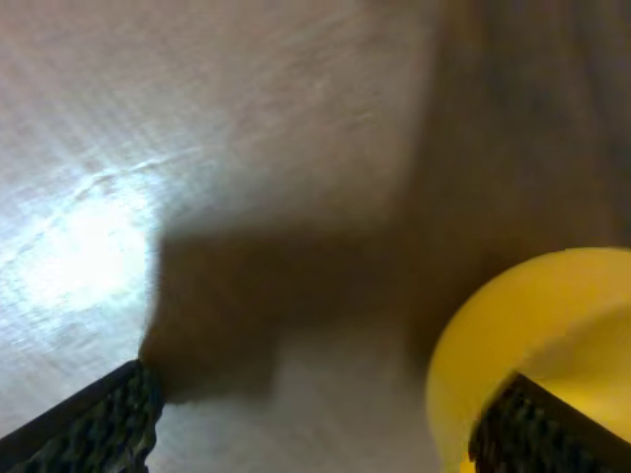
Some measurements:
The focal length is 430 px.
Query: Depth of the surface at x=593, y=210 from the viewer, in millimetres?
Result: Roughly 92 mm from the viewpoint.
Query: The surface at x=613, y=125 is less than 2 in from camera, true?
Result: No
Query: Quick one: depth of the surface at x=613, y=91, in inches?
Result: About 3.4 in.
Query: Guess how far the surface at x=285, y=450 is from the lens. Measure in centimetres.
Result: It's about 10.2 cm away.
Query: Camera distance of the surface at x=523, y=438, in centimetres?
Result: The camera is 7.6 cm from the surface at x=523, y=438.
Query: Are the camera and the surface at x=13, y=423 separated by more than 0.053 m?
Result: Yes
